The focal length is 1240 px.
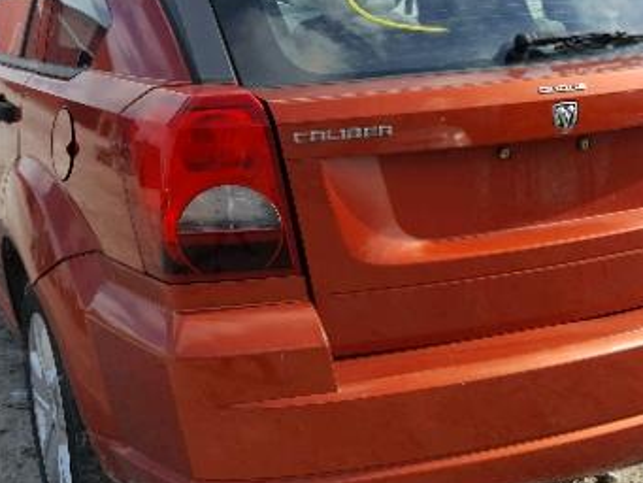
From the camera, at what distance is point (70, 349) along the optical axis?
2925 mm

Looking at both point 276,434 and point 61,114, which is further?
point 61,114

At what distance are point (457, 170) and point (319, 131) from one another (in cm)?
33

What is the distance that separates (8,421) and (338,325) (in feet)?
6.69

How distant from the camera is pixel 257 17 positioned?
2688 mm

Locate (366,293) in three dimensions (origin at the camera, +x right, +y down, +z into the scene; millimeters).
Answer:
(94, 108, 2580)

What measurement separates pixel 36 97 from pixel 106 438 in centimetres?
97

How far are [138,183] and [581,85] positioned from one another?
97 cm

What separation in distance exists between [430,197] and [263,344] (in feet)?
1.55

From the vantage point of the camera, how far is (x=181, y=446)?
2568mm

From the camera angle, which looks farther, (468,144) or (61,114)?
(61,114)

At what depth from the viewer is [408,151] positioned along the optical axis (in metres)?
2.55

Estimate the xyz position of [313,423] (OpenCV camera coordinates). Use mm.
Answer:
(-15, 370, 2528)

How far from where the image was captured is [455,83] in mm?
2620

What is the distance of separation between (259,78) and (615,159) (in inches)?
32.6

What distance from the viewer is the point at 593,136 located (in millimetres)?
2730

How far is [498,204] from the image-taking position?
2.67m

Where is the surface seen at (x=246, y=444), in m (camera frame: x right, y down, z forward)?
(-0.15, 0.41, 2.54)

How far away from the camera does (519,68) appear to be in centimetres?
273

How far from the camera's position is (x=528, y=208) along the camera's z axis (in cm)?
270
